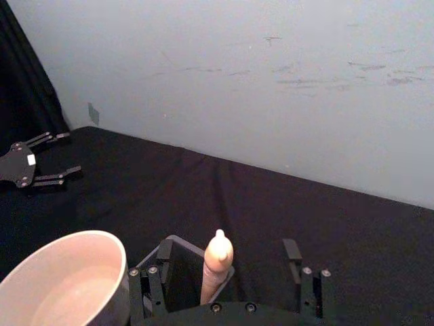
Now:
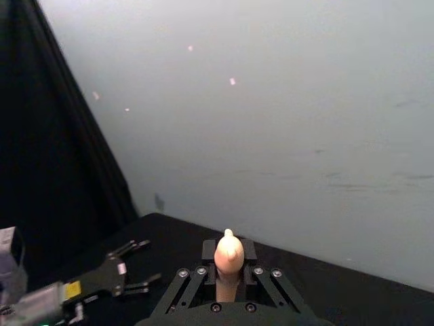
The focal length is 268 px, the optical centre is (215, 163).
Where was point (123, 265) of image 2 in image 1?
[32, 156]
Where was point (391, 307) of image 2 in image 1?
[320, 205]
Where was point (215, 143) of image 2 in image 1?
[156, 33]
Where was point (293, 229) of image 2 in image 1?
[236, 136]
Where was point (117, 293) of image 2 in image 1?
[23, 184]
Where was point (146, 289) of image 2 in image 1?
[60, 181]
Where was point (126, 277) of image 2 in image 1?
[36, 168]
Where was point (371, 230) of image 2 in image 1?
[313, 133]
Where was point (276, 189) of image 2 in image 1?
[221, 90]
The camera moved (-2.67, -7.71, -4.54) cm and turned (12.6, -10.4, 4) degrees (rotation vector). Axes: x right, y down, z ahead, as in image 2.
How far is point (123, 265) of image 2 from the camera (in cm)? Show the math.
Match in image 1: (32, 156)
Lens distortion: small
With the camera's turn undone = (32, 156) rotated by (-12.6, 10.4, -4) degrees = (95, 224)
Shift in y = 224 − 265 = -41 px
Pixels from centre = 224 − 163 = 61 px
Depth = (focal length × move down − pixels from centre × move ahead) ÷ shift = (268 × (-7.71) − 61 × (-4.54)) ÷ (-41) = (-2066.28 − (-276.94)) ÷ (-41) = -1789.34 ÷ (-41) = 43.6 cm
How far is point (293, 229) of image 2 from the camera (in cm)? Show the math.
Match in image 1: (236, 136)
Lens distortion: small
With the camera's turn undone = (236, 136) rotated by (-12.6, 10.4, -4) degrees = (287, 192)
Shift in y = 192 − 229 = -37 px
Pixels from centre = 192 − 163 = 29 px
Depth = (focal length × move down − pixels from centre × move ahead) ÷ shift = (268 × (-7.71) − 29 × (-4.54)) ÷ (-37) = (-2066.28 − (-131.66)) ÷ (-37) = -1934.62 ÷ (-37) = 52.3 cm
